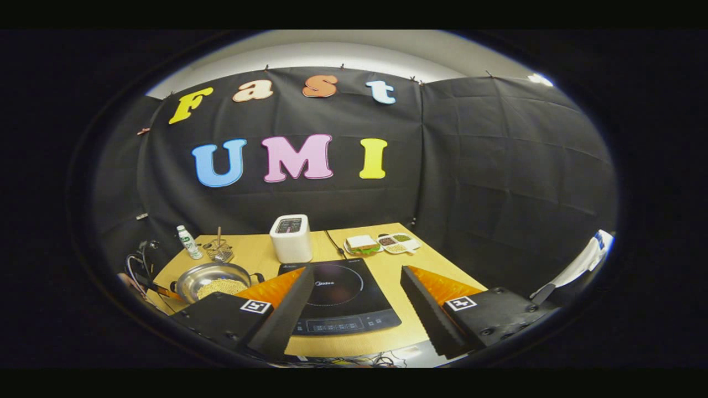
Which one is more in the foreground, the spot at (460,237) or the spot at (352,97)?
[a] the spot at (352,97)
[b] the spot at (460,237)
[a] the spot at (352,97)

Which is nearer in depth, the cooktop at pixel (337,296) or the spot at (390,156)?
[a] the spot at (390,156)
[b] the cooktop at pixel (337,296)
[b] the cooktop at pixel (337,296)

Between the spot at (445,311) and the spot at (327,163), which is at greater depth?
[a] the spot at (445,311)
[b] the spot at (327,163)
[b] the spot at (327,163)

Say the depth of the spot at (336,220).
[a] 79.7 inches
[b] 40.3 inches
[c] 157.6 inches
[b] 40.3 inches

